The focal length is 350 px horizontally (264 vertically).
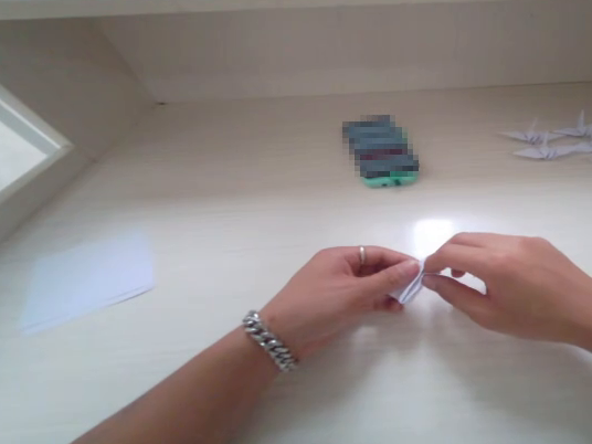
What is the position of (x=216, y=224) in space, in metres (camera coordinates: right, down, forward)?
(-0.076, 0.000, 0.420)

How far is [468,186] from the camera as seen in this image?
375 millimetres

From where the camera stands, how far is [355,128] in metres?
0.472

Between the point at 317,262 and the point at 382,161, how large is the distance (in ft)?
0.669

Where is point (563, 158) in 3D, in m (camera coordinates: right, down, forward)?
(0.329, -0.101, 0.354)

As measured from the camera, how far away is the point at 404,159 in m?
0.403

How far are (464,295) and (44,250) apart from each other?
410mm

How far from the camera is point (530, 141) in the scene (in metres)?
0.388

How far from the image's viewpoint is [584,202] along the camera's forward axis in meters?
0.309

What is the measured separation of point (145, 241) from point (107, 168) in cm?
19.3

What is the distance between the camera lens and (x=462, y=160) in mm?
404

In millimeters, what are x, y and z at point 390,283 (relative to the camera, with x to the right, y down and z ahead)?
(69, 61, 260)

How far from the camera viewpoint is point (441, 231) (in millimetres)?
330

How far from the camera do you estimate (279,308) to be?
0.254 meters

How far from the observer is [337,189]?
1.409 feet

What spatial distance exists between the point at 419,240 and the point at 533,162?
0.705ft
